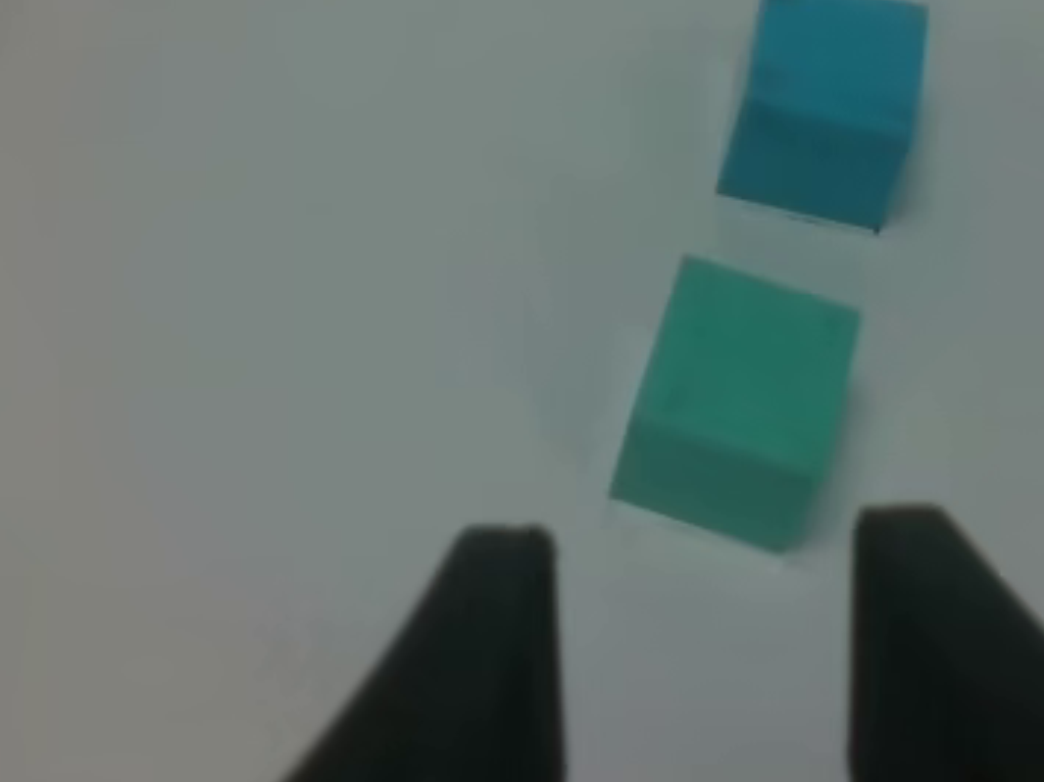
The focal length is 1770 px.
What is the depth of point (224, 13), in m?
0.448
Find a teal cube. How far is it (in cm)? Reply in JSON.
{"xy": [730, 445], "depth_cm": 35.3}
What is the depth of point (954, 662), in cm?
9.4
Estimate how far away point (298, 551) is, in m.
0.363
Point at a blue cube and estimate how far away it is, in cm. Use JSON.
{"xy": [836, 77], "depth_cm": 40.9}
